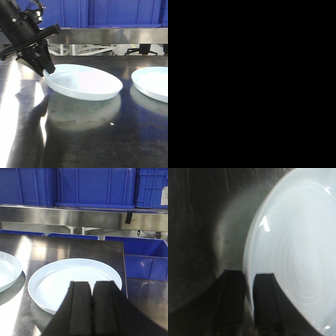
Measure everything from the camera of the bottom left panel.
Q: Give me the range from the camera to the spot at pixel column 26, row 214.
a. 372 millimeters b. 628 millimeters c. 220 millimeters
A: b.
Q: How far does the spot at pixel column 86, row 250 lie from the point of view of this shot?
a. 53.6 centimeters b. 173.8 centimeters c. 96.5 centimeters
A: a.
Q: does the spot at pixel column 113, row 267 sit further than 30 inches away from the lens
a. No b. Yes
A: a.
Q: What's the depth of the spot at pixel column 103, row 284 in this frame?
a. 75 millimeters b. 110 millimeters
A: b.
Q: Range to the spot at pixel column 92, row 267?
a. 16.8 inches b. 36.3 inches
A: a.
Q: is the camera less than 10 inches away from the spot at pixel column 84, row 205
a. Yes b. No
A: b.
